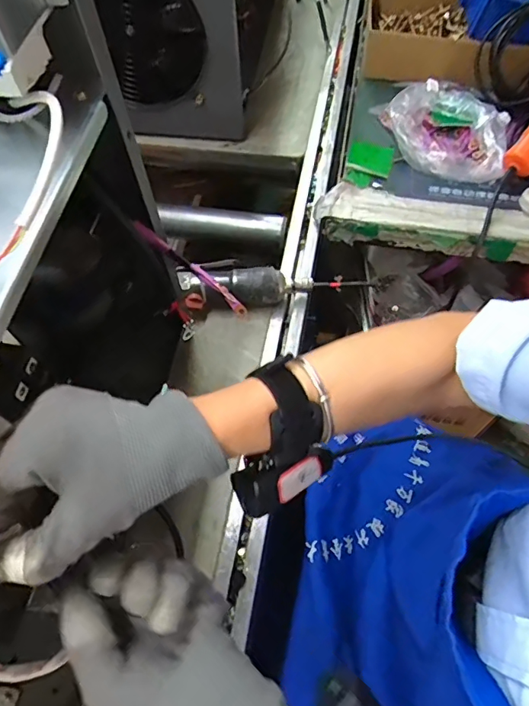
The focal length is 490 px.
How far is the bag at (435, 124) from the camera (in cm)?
69.7
